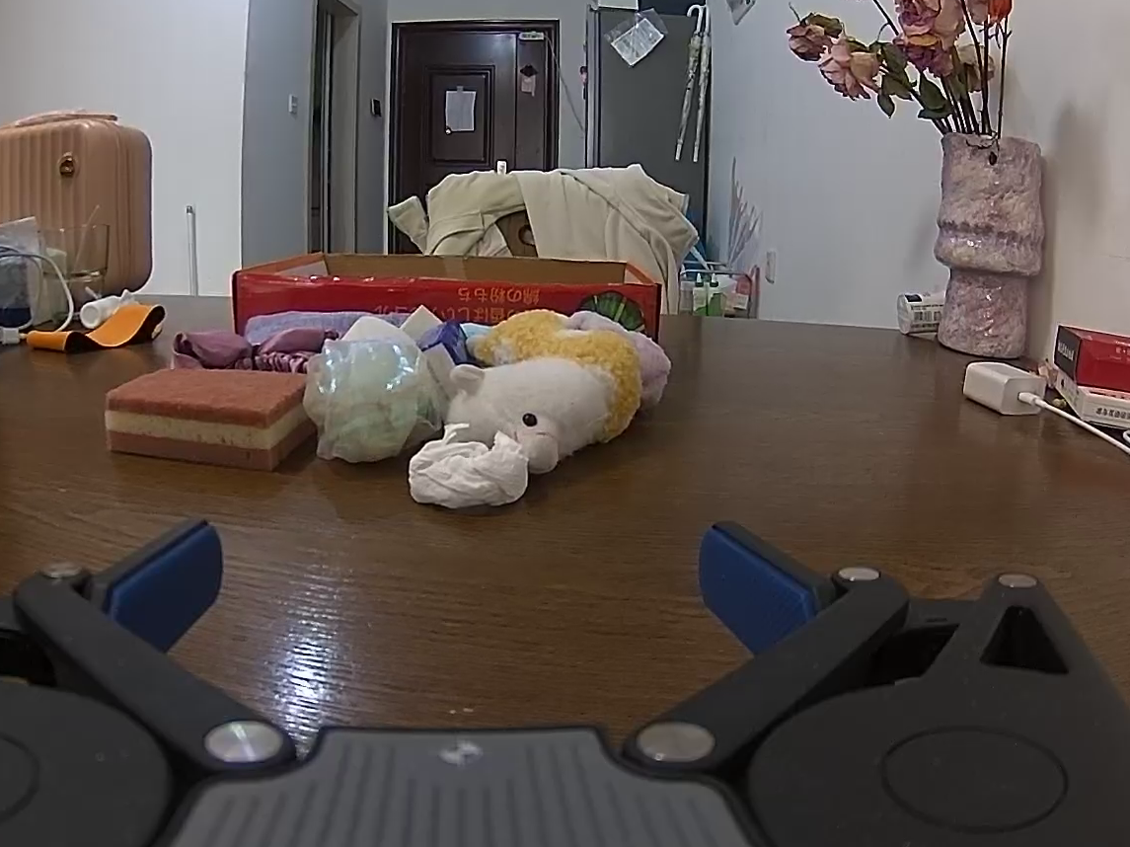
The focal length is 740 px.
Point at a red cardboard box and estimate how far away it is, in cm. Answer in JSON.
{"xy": [447, 292], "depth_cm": 53.6}
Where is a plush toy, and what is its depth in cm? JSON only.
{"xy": [549, 386], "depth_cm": 35.3}
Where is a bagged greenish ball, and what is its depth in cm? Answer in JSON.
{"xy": [372, 402], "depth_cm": 34.3}
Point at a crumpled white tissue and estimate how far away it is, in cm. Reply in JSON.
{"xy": [469, 471], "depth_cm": 30.4}
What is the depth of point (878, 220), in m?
1.176
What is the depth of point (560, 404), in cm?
34.9
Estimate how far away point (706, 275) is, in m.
2.238
